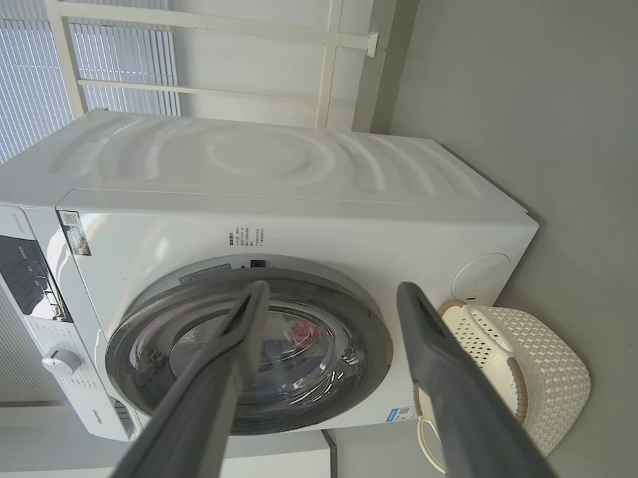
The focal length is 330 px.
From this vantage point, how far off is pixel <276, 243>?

approx. 46.8 centimetres

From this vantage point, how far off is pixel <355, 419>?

approx. 77.4 centimetres

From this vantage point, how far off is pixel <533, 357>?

approx. 42.8 centimetres

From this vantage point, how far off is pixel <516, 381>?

approx. 39.8 centimetres

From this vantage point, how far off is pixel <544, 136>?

approx. 55.7 centimetres

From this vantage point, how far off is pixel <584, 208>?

approx. 47.7 centimetres

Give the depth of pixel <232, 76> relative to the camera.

approx. 126.4 centimetres

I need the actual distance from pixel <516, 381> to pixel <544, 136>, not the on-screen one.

approx. 41.0 centimetres

